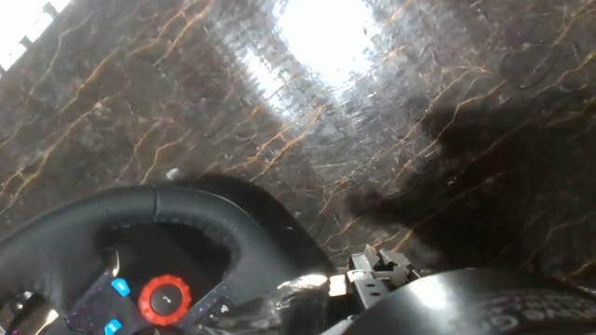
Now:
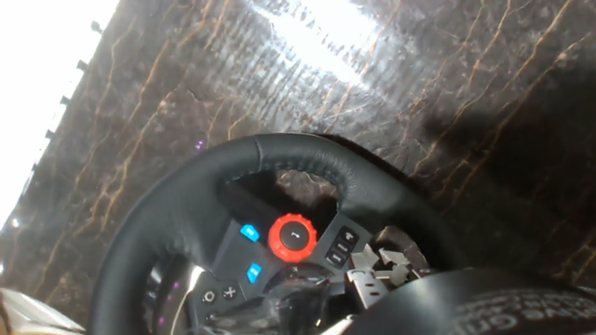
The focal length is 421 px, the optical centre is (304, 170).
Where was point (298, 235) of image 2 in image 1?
[169, 300]
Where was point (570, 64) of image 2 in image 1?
[493, 191]
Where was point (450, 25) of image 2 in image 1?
[393, 120]
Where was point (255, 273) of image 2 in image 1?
[113, 329]
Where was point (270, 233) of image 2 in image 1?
[142, 291]
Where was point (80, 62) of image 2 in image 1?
[25, 38]
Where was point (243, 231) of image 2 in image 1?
[114, 284]
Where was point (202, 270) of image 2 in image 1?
[58, 315]
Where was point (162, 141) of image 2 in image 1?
[88, 141]
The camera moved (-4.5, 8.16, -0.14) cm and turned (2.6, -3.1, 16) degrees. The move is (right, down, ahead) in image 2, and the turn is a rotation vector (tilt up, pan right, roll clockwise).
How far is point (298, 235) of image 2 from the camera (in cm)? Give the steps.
In image 1: (169, 300)
Lens distortion: small
Without the rotation = (169, 300) rotated by (-2.6, 3.1, -16) degrees = (235, 348)
Disparity in y = 348 - 235 = 113 px
Pixels from centre = 348 - 170 = 178 px
Depth = (focal length * move down - pixels from centre * move ahead) / disparity = (421 * 8.16 - 178 * (-0.14)) / 113 = (3435.36 - (-24.92)) / 113 = 3460.28 / 113 = 30.6 cm
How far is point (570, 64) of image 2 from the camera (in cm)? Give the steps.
In image 1: (493, 191)
Lens distortion: small
Without the rotation = (493, 191) rotated by (-2.6, 3.1, -16) degrees = (522, 153)
Disparity in y = 153 - 64 = 89 px
Pixels from centre = 153 - 170 = -17 px
Depth = (focal length * move down - pixels from centre * move ahead) / disparity = (421 * 8.16 - (-17) * (-0.14)) / 89 = (3435.36 - 2.38) / 89 = 3432.98 / 89 = 38.6 cm
